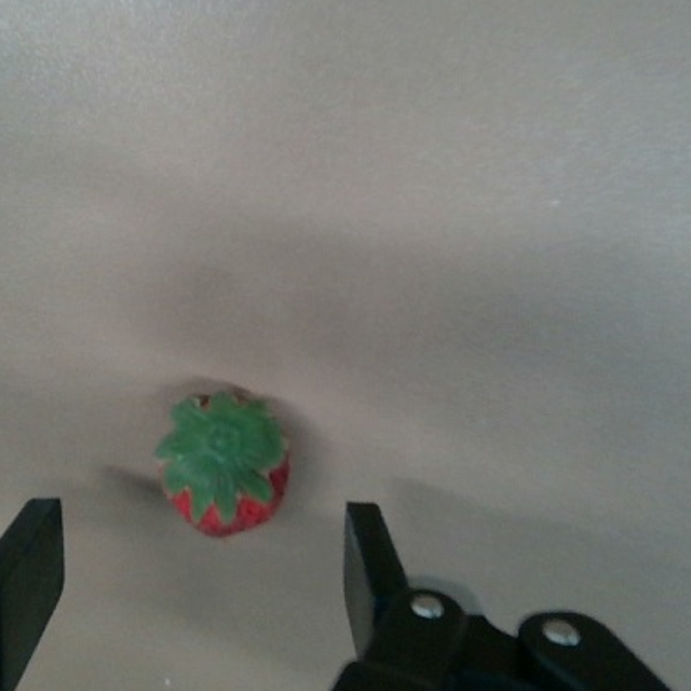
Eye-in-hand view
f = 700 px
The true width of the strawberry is 1.1 inches.
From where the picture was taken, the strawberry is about 6.1 inches away.
